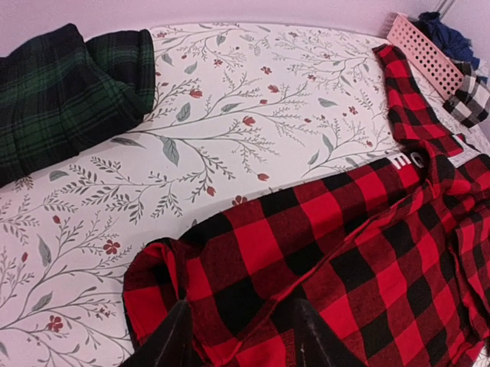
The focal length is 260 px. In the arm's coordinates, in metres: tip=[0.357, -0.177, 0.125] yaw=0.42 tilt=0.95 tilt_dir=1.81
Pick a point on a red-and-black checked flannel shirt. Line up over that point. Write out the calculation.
Red-and-black checked flannel shirt: at (381, 244)
Where the gripper would land: (212, 309)
Gap right in the image ≈ 0.185 m
Gap up in the image ≈ 0.058 m
Image right, in the arm's axes = (cos(yaw), sin(yaw)) = (cos(0.42), sin(0.42)) = (0.913, 0.408)
Image up, in the arm's axes = (-sin(yaw), cos(yaw)) = (-0.408, 0.913)
Move = gap right × image right + gap up × image up = 0.185 × (0.913, 0.408) + 0.058 × (-0.408, 0.913) = (0.145, 0.128) m
Target = tip + move = (0.357, -0.177) + (0.145, 0.128) = (0.502, -0.049) m
Distance to move = √(0.145² + 0.128²) = 0.193 m
Lined up before the move (within 0.02 m)? 0.193 ≥ 0.02, so no
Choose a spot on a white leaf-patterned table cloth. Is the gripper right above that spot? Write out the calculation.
White leaf-patterned table cloth: at (268, 107)
Where the gripper would land: (212, 309)
Gap right in the image ≈ 0.063 m
Gap up in the image ≈ 0.231 m
Image right, in the arm's axes = (cos(yaw), sin(yaw)) = (cos(0.42), sin(0.42)) = (0.913, 0.408)
Image up, in the arm's axes = (-sin(yaw), cos(yaw)) = (-0.408, 0.913)
Move = gap right × image right + gap up × image up = 0.063 × (0.913, 0.408) + 0.231 × (-0.408, 0.913) = (-0.037, 0.237) m
Target = tip + move = (0.357, -0.177) + (-0.037, 0.237) = (0.320, 0.060) m
Distance to move = √((-0.037)² + 0.237²) = 0.240 m
Lined up (within 0.02 m)? 0.240 ≥ 0.02, so no
